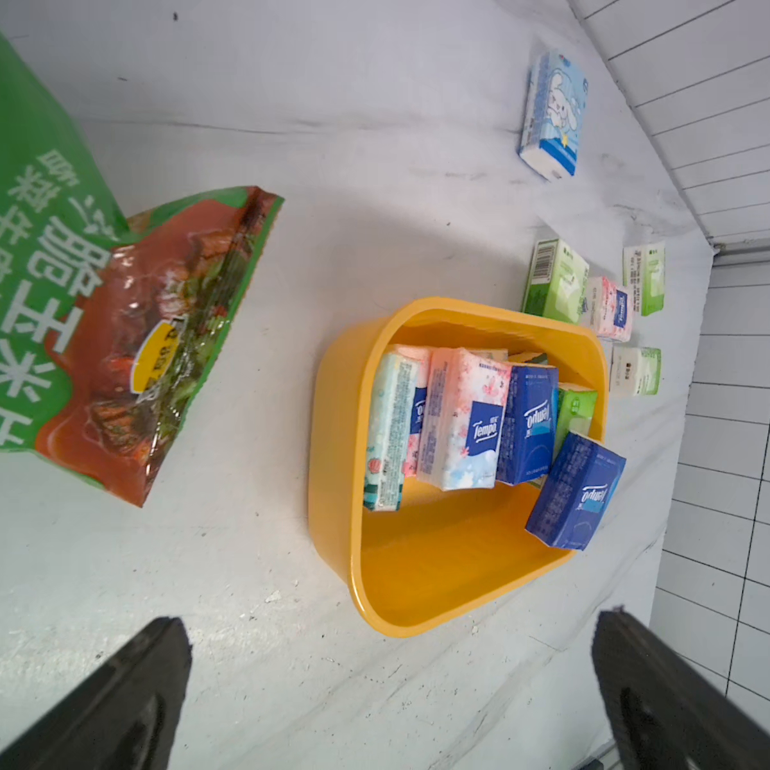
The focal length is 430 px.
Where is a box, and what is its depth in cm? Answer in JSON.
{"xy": [582, 482], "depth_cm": 29.0}
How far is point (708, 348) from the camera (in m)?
0.720
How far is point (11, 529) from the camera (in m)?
0.167
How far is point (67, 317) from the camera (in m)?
0.127
